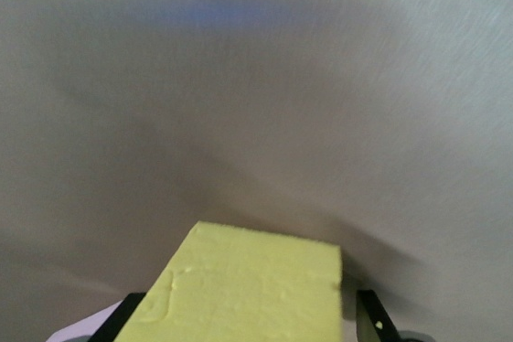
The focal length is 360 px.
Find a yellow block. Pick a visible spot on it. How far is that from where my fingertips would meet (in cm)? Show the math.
Where the fingertips would meet: at (253, 295), depth ≈ 16.4 cm
Yellow block: at (242, 307), depth ≈ 10.2 cm
Forward = object depth − fingertip depth = 10.2 − 16.4 = -6.2 cm
Right of the fingertips ≈ 0.1 cm
Down from the fingertips ≈ -1.9 cm
Total distance = √(forward² + right² + down²) = √((-6.2)² + 0.1² + (-1.9)²) = 6.5 cm
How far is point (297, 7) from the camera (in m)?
0.108
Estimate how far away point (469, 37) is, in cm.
10.4
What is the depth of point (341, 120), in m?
0.119
